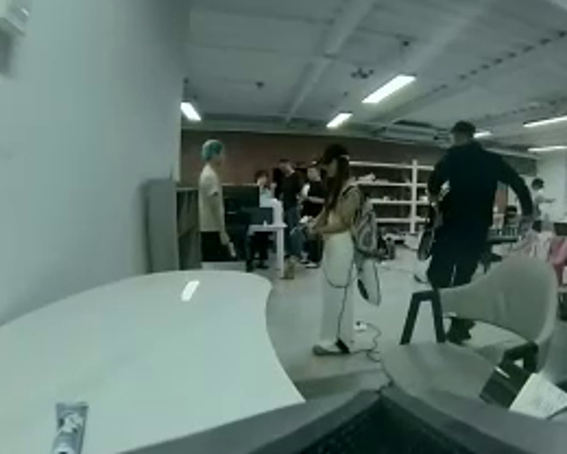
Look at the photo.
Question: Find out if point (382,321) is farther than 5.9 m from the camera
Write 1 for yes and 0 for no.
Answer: 0

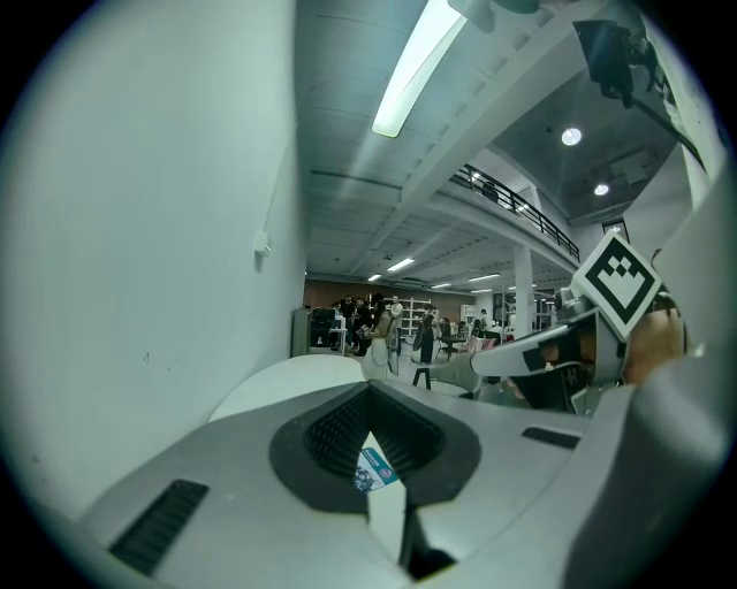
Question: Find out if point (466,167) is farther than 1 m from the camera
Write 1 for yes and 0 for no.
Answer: 1

